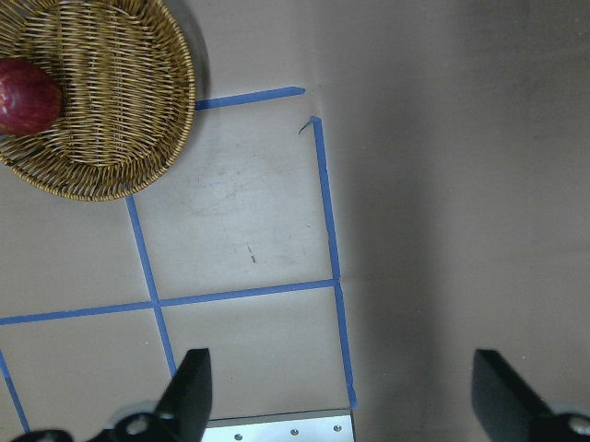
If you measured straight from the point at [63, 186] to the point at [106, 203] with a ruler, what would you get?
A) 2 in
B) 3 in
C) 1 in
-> A
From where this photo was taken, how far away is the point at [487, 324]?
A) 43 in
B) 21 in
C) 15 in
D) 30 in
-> B
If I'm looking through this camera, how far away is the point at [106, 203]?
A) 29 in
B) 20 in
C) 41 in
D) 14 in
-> B
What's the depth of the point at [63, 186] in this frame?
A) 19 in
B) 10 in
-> A
